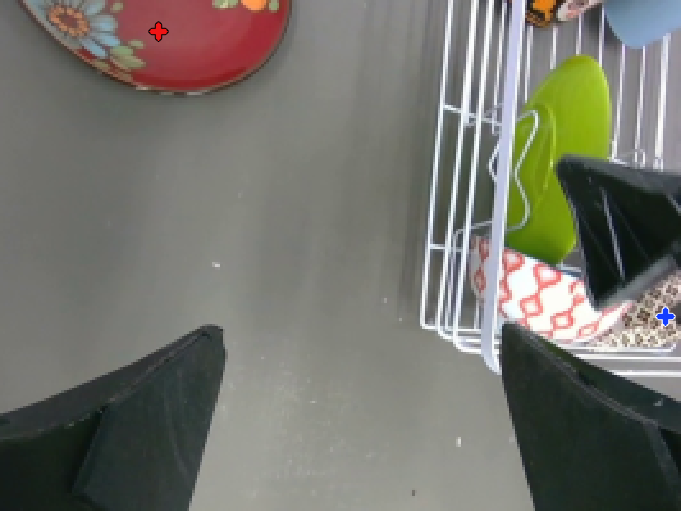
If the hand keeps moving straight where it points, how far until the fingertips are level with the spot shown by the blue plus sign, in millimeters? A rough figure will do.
135mm

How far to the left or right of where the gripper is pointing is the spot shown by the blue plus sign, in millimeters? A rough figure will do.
right: 243mm

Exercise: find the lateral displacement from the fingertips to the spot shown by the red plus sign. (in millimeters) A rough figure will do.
left: 121mm

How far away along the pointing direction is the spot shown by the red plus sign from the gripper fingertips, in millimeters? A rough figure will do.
207mm

